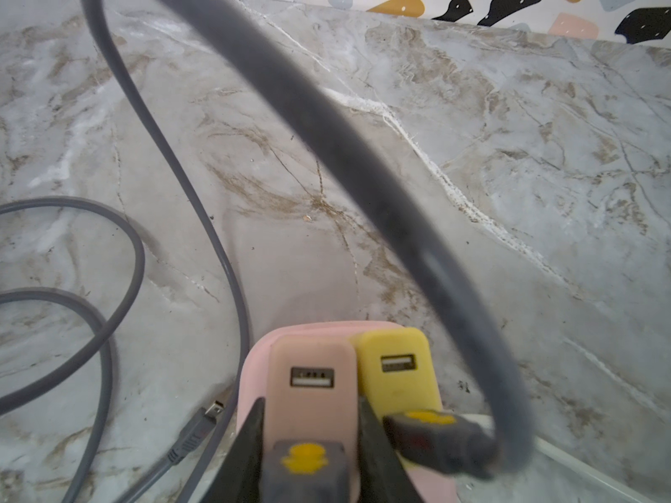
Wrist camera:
Looking through the camera, the point at x=510, y=252 is about twenty-one centimetres away.
The pink charger near x=312, y=361 is at a depth of eight centimetres.
Measured from the camera, the point at x=589, y=191 is twenty-four centimetres away.
The segment joining the point at x=589, y=191 and the pink charger near x=312, y=361 has a length of twenty-seven centimetres.
From the point at x=42, y=22 to the point at x=485, y=270 it is forty centimetres.
Of the point at x=35, y=127 and the point at x=42, y=22, the one in front from the camera's view is the point at x=35, y=127.
The direct distance between the point at x=183, y=243 and the point at x=16, y=166 works out to thirteen centimetres.
The point at x=485, y=270 has a depth from the camera of twenty centimetres.
